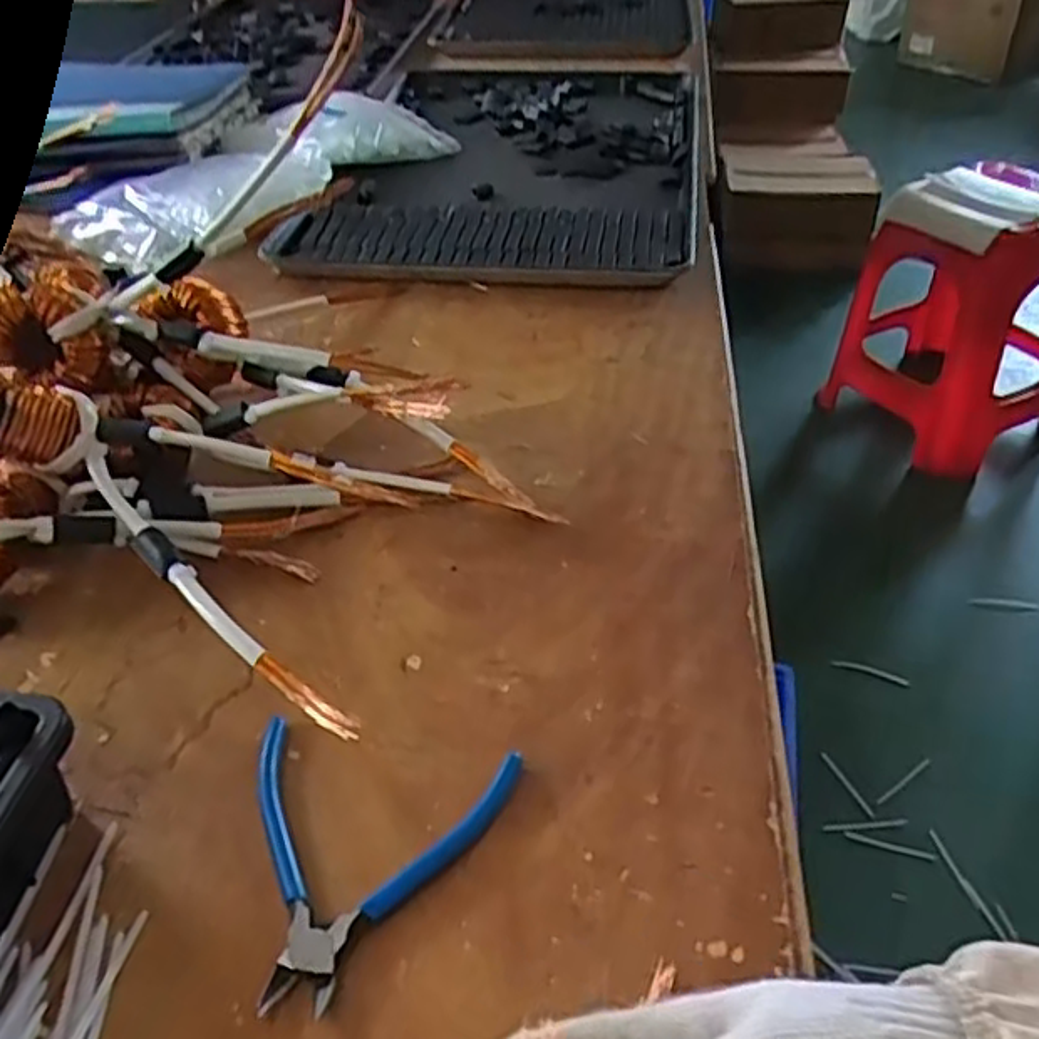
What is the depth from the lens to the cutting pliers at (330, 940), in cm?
43.2
